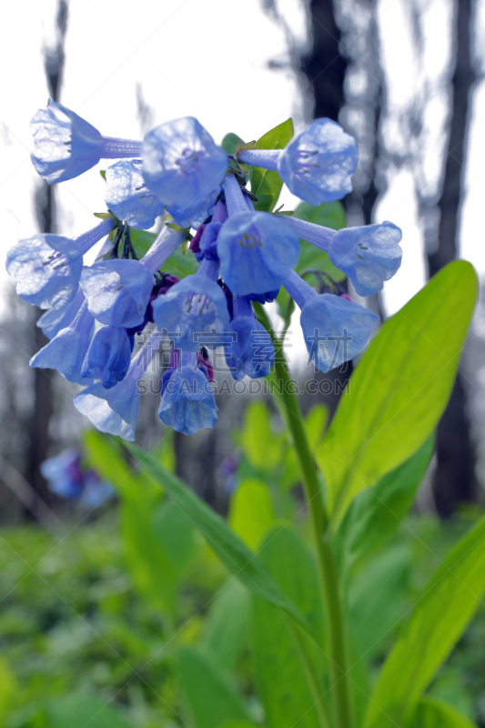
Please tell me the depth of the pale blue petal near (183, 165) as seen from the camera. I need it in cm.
roughly 10.0 centimeters
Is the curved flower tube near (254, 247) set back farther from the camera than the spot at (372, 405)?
no
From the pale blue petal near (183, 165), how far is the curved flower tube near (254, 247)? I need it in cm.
roughly 1.9 centimeters
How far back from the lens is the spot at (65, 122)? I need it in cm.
roughly 11.2 centimeters
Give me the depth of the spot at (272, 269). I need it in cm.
roughly 10.3 centimeters
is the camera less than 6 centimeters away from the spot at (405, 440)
no
